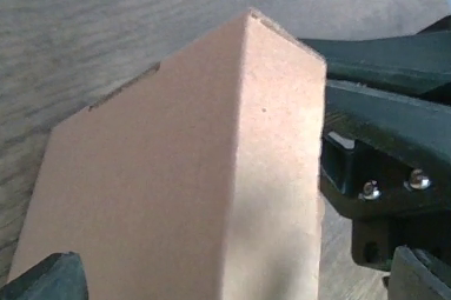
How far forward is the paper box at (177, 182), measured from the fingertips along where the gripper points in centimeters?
2.3
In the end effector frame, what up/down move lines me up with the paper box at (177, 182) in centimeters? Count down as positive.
-0.8
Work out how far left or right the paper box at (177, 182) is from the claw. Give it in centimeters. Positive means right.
-1.5
